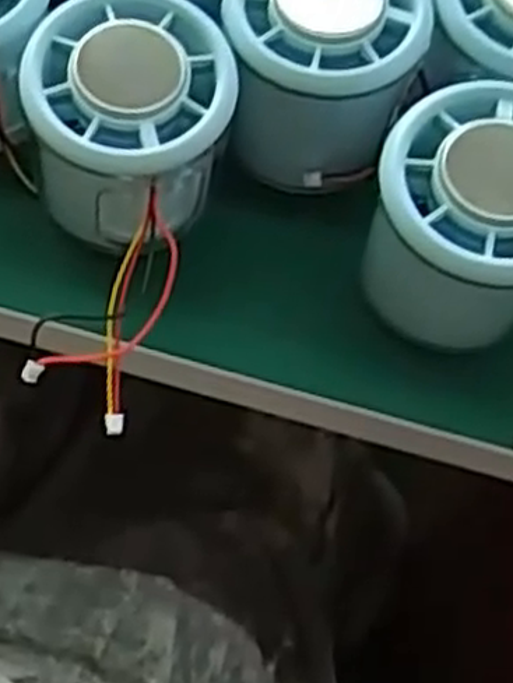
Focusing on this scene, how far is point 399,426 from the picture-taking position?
307mm

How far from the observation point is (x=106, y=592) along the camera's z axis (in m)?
0.43

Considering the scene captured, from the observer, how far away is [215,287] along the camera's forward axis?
31.9 cm

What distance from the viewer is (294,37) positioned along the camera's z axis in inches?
11.36

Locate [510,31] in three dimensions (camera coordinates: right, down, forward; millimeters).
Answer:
(69, -85, 296)

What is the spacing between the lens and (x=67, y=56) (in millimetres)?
278

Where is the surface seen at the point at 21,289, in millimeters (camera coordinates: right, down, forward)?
(-70, -15, 309)

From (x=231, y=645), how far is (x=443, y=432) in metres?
0.19

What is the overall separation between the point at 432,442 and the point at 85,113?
135 millimetres

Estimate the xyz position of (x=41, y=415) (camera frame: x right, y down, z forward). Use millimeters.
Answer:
(-106, 36, 514)

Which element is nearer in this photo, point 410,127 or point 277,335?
point 410,127

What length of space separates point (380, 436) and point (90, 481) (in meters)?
0.22

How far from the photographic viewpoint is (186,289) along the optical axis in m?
0.32

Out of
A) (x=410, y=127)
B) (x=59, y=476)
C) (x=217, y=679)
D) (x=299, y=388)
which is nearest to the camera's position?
(x=410, y=127)

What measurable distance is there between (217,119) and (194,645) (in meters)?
0.24

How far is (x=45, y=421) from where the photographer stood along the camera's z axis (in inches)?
20.23

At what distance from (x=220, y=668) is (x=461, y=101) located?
26.3cm

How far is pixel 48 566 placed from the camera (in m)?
0.45

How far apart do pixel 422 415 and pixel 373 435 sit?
0.02 meters

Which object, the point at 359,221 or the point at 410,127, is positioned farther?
the point at 359,221

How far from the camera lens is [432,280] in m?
0.30

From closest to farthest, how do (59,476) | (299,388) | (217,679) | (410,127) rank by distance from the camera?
(410,127)
(299,388)
(217,679)
(59,476)
